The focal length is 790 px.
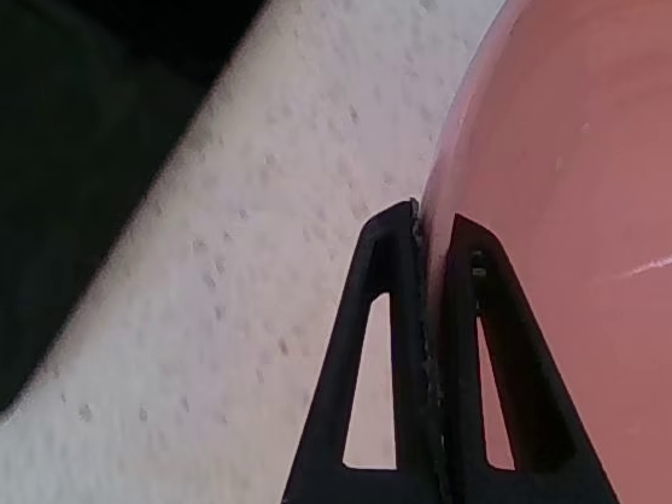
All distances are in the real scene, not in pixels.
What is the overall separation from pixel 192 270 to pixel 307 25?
0.074m

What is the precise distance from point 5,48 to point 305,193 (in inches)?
3.38

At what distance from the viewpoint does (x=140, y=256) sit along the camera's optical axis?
8.39 inches

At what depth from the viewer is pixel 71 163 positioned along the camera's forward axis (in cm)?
20.7

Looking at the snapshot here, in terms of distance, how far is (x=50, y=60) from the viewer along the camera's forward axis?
20.6cm

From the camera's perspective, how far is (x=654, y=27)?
0.183 m

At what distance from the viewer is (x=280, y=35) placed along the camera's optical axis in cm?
21.6

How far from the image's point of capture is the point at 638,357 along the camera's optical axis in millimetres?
192

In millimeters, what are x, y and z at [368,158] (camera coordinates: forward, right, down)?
(219, 9, -26)

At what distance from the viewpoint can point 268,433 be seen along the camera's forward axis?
0.219 meters

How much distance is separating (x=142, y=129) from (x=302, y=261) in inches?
2.16

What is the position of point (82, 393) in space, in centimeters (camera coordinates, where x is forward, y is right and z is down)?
(21.0, -6.8, 3.8)

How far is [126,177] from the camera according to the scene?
209 millimetres

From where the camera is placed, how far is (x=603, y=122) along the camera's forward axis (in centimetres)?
18.2

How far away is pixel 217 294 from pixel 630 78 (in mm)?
118

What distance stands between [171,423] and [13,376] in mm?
42

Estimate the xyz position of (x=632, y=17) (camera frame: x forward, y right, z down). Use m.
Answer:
(0.179, 0.067, -0.053)

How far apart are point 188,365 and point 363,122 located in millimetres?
82
